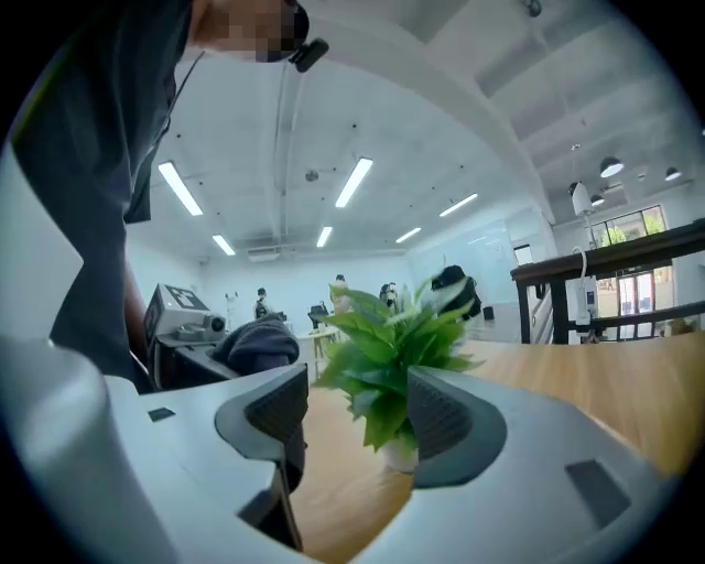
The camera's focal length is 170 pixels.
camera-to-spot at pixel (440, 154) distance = 2.7 m
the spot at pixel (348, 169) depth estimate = 3.0 m
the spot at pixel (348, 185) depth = 2.4 m
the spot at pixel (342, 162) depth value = 2.7 m
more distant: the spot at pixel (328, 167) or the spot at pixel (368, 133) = The spot at pixel (328, 167)
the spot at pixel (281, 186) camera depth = 2.8 m
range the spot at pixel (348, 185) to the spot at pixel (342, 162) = 0.8 m
